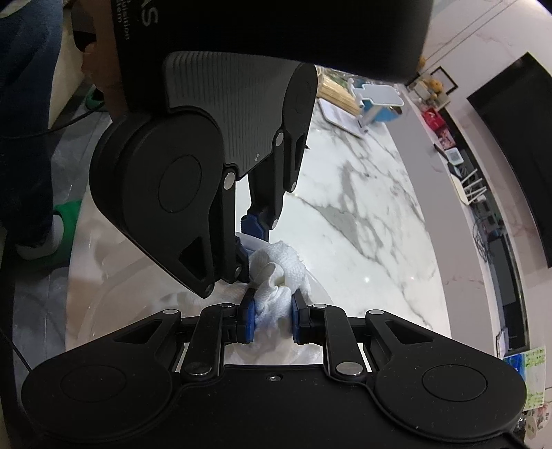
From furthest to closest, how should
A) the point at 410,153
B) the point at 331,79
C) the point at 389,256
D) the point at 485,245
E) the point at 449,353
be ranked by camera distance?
1. the point at 410,153
2. the point at 485,245
3. the point at 331,79
4. the point at 389,256
5. the point at 449,353

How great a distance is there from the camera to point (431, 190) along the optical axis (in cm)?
129.3

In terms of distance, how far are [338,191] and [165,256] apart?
0.308 metres

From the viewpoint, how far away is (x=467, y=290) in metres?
1.026

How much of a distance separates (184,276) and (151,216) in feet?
0.116

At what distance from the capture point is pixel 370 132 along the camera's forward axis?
0.509 metres

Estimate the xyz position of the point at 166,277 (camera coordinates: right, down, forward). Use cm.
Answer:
(-8.4, 3.5, 18.8)

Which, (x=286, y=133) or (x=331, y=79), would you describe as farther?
(x=331, y=79)

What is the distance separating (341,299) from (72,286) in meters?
0.260

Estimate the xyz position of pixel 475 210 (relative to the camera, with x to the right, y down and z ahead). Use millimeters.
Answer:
(1225, -137, 1211)

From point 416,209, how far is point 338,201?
0.836 feet

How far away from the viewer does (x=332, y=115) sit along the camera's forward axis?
1.404ft

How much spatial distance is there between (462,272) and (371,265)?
1142mm

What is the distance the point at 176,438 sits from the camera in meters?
0.033

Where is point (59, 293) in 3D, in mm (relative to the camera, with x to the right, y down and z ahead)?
(-470, 132, 410)

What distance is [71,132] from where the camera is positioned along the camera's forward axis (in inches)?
21.89

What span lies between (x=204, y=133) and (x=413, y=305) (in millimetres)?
395

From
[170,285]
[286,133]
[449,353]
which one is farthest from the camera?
[170,285]

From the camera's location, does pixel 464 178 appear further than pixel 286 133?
Yes

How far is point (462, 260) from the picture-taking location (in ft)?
3.551

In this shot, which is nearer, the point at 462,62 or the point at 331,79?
the point at 331,79

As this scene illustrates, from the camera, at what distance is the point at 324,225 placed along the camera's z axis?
1.003 ft

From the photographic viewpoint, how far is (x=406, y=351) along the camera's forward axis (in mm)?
59
